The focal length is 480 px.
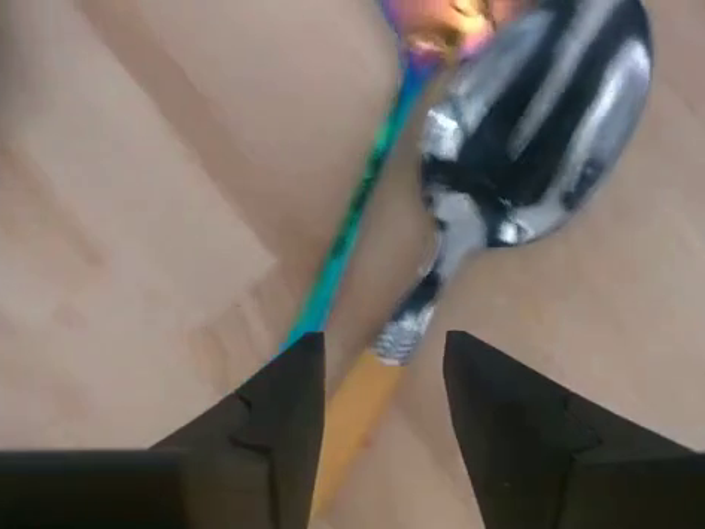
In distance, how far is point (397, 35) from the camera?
0.120m

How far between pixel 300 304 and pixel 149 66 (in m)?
0.080

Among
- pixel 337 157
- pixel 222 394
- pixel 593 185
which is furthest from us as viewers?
pixel 222 394

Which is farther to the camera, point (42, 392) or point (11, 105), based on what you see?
point (42, 392)

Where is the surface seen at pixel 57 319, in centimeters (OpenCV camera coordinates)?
(-10.0, 1.9, 16.2)

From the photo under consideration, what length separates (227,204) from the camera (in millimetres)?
140

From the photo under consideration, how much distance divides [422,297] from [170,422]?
0.098 m

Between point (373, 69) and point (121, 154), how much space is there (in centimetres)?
7.8

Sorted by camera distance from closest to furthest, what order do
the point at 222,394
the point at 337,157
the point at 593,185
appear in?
the point at 593,185
the point at 337,157
the point at 222,394

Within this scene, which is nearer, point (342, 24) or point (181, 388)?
point (342, 24)

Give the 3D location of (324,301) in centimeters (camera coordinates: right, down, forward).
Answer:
(-0.8, 1.1, 14.0)

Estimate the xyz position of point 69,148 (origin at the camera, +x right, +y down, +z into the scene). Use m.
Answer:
(-0.086, -0.035, 0.145)

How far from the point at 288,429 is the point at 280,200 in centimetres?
8.4

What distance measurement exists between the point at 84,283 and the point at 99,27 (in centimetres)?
7.8

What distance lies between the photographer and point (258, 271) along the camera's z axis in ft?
0.471

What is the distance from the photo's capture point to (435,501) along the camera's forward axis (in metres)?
0.152

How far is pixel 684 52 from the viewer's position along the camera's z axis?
4.38 inches

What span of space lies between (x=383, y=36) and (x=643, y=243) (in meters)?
0.084

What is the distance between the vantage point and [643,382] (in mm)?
131

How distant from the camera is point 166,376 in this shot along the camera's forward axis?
159 mm

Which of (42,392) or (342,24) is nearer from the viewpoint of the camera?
(342,24)

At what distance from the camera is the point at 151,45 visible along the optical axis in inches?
5.22

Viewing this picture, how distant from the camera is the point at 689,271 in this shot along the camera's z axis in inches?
4.81
